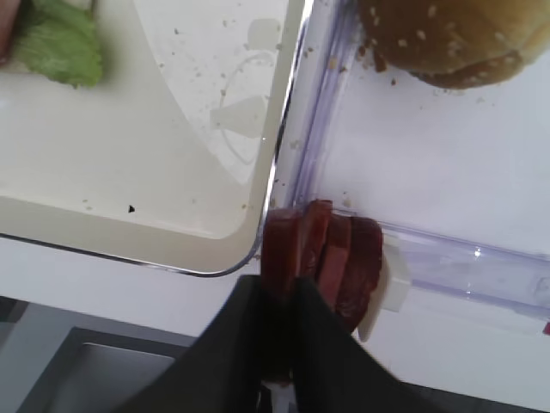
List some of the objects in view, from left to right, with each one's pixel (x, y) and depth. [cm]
green lettuce leaf: [56, 40], 19.2 cm
clear plastic tray: [461, 180], 22.3 cm

